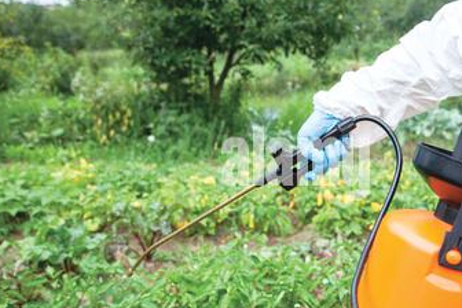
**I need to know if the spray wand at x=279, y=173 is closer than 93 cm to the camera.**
No.

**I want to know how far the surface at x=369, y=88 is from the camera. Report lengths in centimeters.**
136.9 cm.

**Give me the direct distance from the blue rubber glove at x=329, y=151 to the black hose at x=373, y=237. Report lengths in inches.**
7.8 in.

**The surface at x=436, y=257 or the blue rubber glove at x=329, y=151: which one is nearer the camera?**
The surface at x=436, y=257.

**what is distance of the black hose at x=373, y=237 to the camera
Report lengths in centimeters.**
131.3 cm.

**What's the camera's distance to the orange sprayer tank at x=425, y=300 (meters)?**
1.205 m.

